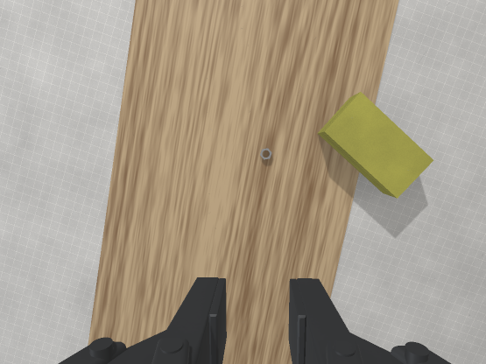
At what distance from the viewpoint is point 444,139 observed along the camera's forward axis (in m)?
0.29

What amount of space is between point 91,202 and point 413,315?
0.33 meters

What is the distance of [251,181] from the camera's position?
302 millimetres

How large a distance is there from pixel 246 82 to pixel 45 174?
0.686 feet

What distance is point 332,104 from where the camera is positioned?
29.2 cm

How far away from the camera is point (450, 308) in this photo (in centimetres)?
30.9

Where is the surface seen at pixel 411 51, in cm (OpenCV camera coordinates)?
(15.2, -11.6, 28.6)

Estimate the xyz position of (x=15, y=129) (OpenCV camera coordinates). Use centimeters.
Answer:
(-21.3, -4.9, 30.7)

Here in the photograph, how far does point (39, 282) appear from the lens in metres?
0.32

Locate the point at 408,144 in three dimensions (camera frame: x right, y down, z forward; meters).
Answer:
(0.137, -0.031, 0.262)

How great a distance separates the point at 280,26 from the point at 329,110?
0.09 m

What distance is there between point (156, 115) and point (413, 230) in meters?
0.27

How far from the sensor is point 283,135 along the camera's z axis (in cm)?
29.7

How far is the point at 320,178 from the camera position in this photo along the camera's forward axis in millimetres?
300

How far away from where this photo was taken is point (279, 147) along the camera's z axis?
29.8 cm

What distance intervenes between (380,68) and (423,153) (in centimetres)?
8.7

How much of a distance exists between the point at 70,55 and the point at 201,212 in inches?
7.32

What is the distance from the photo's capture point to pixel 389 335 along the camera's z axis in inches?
12.38
